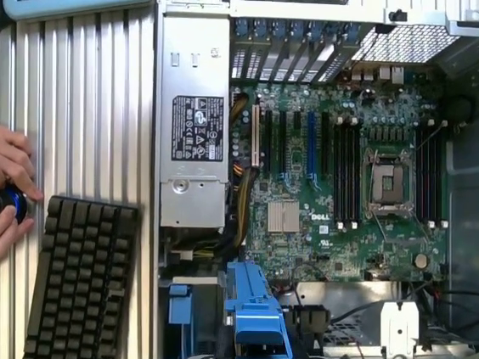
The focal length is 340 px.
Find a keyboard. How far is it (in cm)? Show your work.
Pixel: (87, 258)
Edge pixels: (32, 300), (121, 315)
Size in pixels = sqrt((121 - 32)^2 + (315 - 300)^2) = 90 px
Real size ≈ 12.3 cm
Depth = focal length * real size / size in pixels = 340 * 12.3 / 90 = 46.5 cm
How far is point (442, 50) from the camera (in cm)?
40.5
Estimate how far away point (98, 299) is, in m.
0.450
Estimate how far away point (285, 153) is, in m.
0.480
